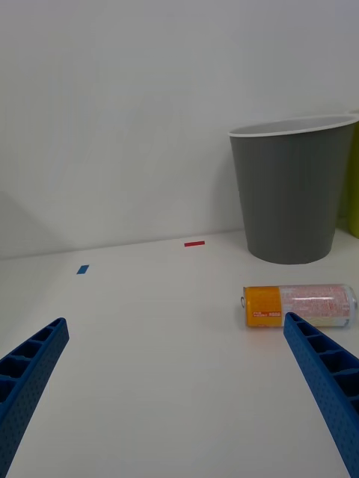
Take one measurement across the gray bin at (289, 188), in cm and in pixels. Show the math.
True size ≈ 27.9 cm
Edge pixels: (293, 119), (315, 260)
Size in the image = sqrt((315 - 293)^2 + (260 - 119)^2) = 143 px
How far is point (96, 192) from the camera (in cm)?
65.5
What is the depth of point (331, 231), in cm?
51.2
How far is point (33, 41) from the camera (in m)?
0.533
